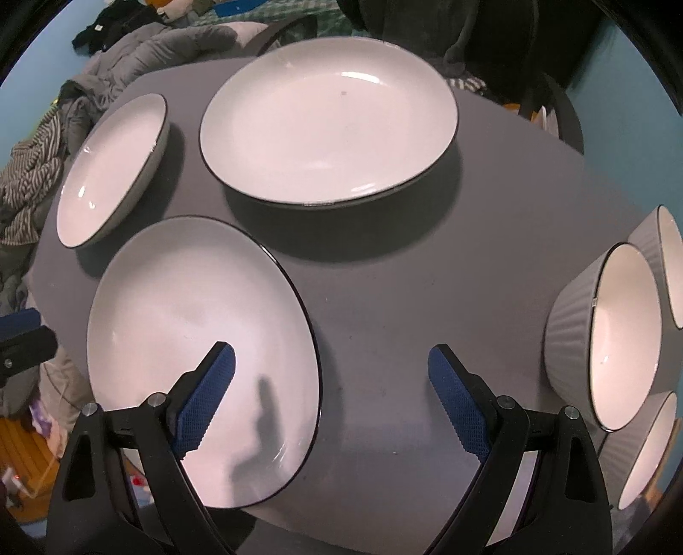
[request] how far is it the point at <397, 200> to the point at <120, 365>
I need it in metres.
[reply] 0.223m
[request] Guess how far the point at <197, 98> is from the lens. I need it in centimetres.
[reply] 20.5cm
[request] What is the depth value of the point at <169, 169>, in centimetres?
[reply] 18.6cm
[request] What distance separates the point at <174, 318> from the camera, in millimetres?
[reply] 147mm
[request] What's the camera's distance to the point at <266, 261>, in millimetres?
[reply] 126mm
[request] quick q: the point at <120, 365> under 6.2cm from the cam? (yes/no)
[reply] no
